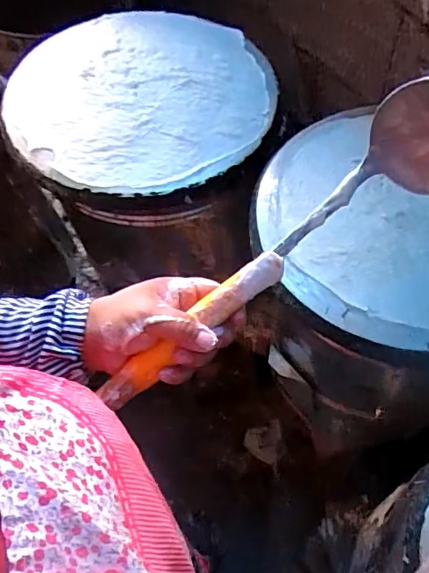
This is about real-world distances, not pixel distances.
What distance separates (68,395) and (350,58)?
1.027 meters

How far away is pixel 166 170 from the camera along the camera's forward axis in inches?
26.23

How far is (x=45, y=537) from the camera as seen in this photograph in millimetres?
204

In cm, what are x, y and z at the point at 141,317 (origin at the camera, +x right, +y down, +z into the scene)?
(-5.0, 2.5, 35.9)

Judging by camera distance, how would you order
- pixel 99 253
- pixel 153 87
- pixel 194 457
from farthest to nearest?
pixel 194 457
pixel 99 253
pixel 153 87

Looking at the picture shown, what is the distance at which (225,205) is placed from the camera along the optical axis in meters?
0.707

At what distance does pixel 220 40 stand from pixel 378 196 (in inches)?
15.72

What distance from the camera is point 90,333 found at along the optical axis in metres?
0.374

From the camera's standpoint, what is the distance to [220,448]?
1342 millimetres

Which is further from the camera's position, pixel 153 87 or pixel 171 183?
pixel 153 87

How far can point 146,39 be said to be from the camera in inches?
31.66

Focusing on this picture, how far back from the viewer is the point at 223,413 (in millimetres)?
1401

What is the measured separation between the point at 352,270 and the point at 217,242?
30.7 cm

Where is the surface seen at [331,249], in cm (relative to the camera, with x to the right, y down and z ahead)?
(13.7, -3.9, 55.9)

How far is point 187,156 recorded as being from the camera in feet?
2.208

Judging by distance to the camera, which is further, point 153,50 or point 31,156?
point 153,50

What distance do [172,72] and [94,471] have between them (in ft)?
2.092

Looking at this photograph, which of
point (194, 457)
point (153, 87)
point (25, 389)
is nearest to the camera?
point (25, 389)

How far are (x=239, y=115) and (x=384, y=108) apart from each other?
14.16 inches

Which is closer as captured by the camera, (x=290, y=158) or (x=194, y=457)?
(x=290, y=158)

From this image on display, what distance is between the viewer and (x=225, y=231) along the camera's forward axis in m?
0.781

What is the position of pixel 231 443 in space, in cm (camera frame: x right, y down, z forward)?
(5.5, 44.9, 134.6)

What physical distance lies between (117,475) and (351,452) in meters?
1.008
